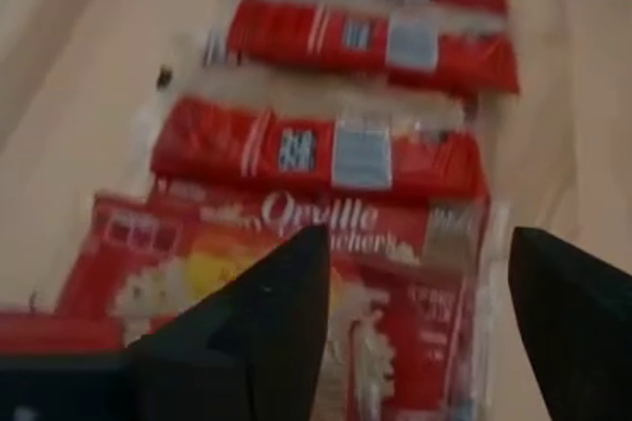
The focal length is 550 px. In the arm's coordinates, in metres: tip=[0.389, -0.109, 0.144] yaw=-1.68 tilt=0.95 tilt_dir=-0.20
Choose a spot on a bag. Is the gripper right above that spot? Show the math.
Bag: pixel (216, 253)
Going straight down, the gripper lands at: (362, 390)
Gap right in the picture ≈ -0.063 m
Gap up in the picture ≈ 0.052 m
Picture right, in the arm's axes = (cos(yaw), sin(yaw)) = (cos(-1.68), sin(-1.68)) = (-0.109, -0.994)
Picture up, in the arm's axes = (-sin(yaw), cos(yaw)) = (0.994, -0.109)
Move = gap right × picture right + gap up × picture up = -0.063 × (-0.109, -0.994) + 0.052 × (0.994, -0.109) = (0.059, 0.057) m
Target = tip + move = (0.389, -0.109) + (0.059, 0.057) = (0.448, -0.052) m
Distance to move = √(0.059² + 0.057²) = 0.082 m
Lined up (within 0.02 m)? 0.082 ≥ 0.02, so no
